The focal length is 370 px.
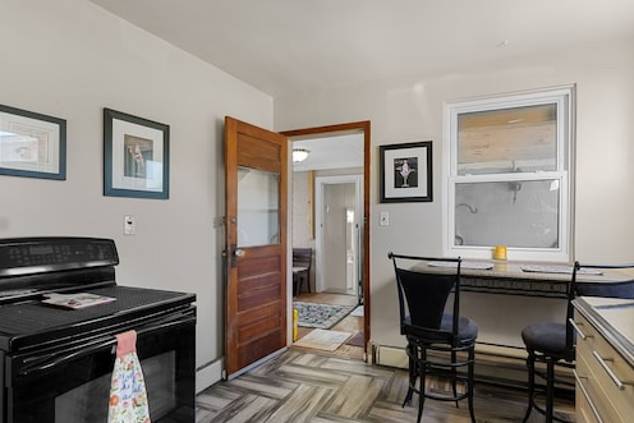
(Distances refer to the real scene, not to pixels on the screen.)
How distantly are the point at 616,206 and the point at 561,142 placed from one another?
1.81 ft

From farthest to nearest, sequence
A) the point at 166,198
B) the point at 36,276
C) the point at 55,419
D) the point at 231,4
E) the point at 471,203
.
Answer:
the point at 471,203
the point at 166,198
the point at 231,4
the point at 36,276
the point at 55,419

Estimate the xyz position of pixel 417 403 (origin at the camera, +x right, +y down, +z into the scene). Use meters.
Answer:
(0.66, 1.26, 2.44)

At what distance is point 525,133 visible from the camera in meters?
2.77

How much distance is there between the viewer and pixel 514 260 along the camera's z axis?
8.98 ft

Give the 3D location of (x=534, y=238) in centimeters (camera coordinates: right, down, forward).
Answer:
(160, 20, 272)

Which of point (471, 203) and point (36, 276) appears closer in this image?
point (36, 276)

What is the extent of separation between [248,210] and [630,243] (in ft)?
8.94

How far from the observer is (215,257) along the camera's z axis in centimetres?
283

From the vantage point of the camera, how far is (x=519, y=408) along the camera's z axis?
2.35 m

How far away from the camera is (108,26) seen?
6.83ft

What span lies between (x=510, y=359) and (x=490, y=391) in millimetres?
268

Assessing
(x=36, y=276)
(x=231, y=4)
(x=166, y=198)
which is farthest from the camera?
(x=166, y=198)

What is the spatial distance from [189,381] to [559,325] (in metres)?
1.98

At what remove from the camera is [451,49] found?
2.55m

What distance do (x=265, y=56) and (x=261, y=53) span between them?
0.22 feet

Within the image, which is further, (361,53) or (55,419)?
(361,53)

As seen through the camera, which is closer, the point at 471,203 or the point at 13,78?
the point at 13,78

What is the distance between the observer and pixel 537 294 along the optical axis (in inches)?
89.8

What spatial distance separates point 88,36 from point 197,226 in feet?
4.24

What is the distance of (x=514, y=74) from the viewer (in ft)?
8.86

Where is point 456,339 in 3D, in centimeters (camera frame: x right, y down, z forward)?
(77, 70, 205)

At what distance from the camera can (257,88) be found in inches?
131
